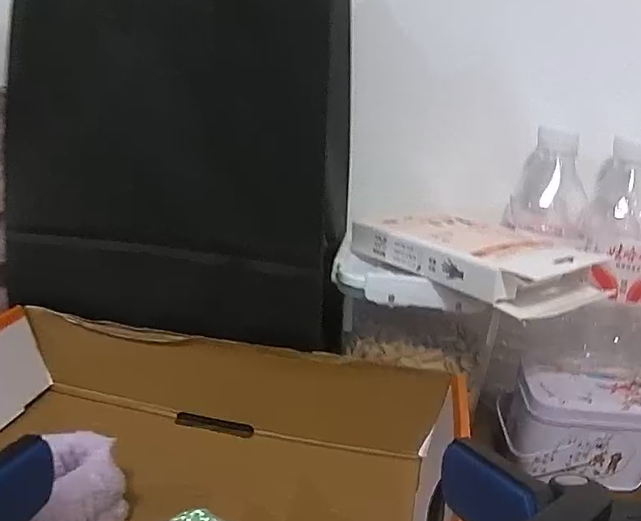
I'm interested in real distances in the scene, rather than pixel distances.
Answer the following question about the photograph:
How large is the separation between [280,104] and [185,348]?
0.574 ft

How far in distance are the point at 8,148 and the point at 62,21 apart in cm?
10.6

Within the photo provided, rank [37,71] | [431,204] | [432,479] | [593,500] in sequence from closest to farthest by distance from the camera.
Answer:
[593,500] < [432,479] < [37,71] < [431,204]

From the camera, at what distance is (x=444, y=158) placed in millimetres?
460

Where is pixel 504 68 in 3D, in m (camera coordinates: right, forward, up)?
(0.144, 0.431, 0.148)

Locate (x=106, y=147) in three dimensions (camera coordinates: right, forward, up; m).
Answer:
(-0.145, 0.389, 0.079)

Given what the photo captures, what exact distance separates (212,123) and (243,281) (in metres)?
0.104

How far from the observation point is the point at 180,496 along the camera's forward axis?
1.107 ft

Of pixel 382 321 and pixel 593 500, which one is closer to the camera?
pixel 593 500

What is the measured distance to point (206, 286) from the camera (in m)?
0.396

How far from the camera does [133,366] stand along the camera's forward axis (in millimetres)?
413

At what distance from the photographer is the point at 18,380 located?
1.300 ft

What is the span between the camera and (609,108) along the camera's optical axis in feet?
1.385

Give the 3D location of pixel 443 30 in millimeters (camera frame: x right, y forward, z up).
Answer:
(97, 432, 177)

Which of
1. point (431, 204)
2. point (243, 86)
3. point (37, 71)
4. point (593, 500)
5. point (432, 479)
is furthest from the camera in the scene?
point (431, 204)

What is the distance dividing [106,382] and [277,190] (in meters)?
0.196

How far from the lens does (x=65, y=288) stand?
41.9 centimetres

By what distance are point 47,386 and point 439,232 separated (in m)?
0.315

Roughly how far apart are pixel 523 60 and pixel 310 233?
22.1cm

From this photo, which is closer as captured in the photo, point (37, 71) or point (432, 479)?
point (432, 479)

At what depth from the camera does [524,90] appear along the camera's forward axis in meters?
0.433

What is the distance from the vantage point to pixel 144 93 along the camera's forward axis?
1.228 feet

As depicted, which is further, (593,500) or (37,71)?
(37,71)
